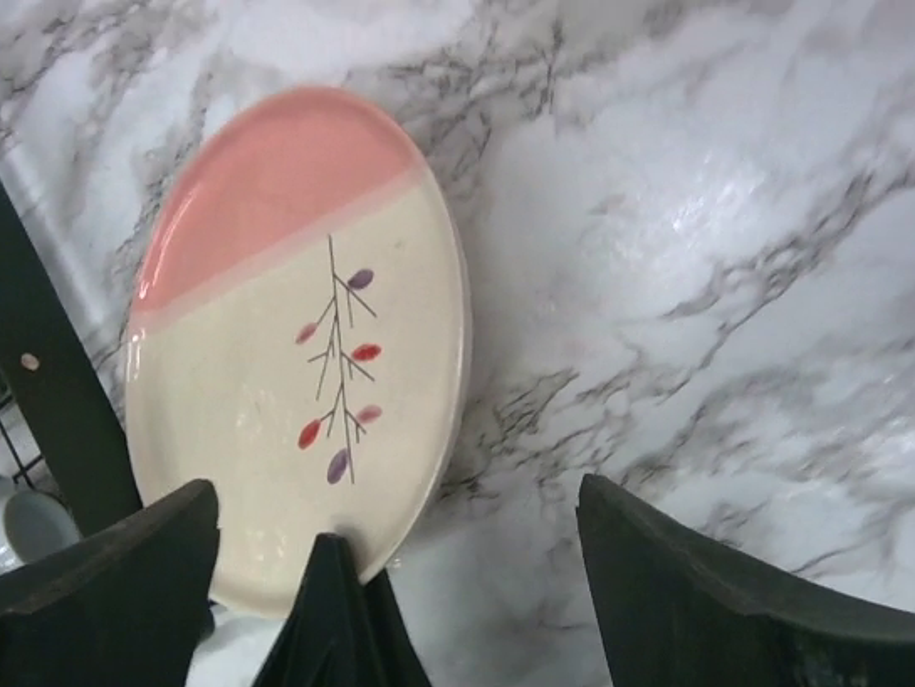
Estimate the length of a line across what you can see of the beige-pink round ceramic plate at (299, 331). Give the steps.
Real size ≈ 20.3 cm
Opposite edges: (281, 615), (314, 89)
Apparent size = √((314 - 281)² + (615 - 89)²) = 527 px
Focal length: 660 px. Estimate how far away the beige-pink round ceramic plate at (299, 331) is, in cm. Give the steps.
Depth = focal length · real size / apparent size = 660 · 20.3 / 527 = 25.4 cm
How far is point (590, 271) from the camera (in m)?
0.265
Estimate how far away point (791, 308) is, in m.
0.241
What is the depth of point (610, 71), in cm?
25.4
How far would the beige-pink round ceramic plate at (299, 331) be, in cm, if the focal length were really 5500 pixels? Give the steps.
Depth = focal length · real size / apparent size = 5500 · 20.3 / 527 = 211.9 cm
